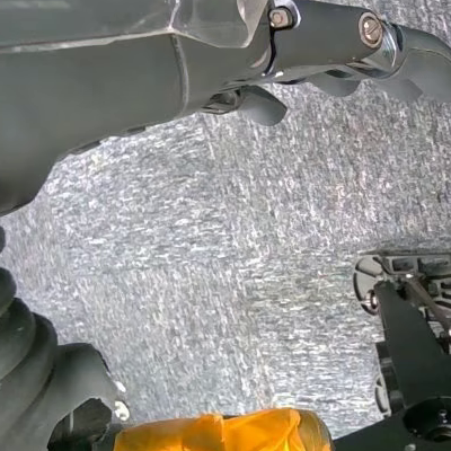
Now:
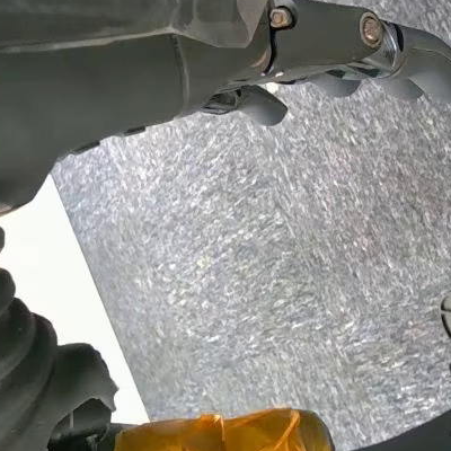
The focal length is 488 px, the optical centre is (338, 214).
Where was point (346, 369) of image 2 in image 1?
[242, 301]
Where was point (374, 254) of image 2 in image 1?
[299, 198]
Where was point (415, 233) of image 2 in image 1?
[346, 189]
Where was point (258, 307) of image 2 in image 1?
[157, 221]
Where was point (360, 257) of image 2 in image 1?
[282, 198]
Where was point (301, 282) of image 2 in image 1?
[211, 207]
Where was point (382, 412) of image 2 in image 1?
[270, 348]
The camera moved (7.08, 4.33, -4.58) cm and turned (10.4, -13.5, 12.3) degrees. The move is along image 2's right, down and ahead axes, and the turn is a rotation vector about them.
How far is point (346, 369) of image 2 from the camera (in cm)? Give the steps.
In image 1: (242, 301)
Lens distortion: small
Corrected for the turn = (242, 301) rotated by (-10.4, 13.5, -12.3) degrees = (387, 401)
Shift in x = 387 − 346 = 41 px
Pixels from centre = 387 − 338 = 49 px
Depth = (focal length × move right − pixels from centre × move ahead) / shift = (488 × 7.08 − 49 × (-4.58)) / 41 = (3455.04 − (-224.42)) / 41 = 3679.46 / 41 = 89.7 cm
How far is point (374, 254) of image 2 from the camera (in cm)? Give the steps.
In image 1: (299, 198)
Lens distortion: small
Corrected for the turn = (299, 198) rotated by (-10.4, 13.5, -12.3) degrees = (421, 283)
Shift in x = 421 − 374 = 47 px
Pixels from centre = 421 − 338 = 83 px
Depth = (focal length × move right − pixels from centre × move ahead) / shift = (488 × 7.08 − 83 × (-4.58)) / 47 = (3455.04 − (-380.14)) / 47 = 3835.18 / 47 = 81.6 cm
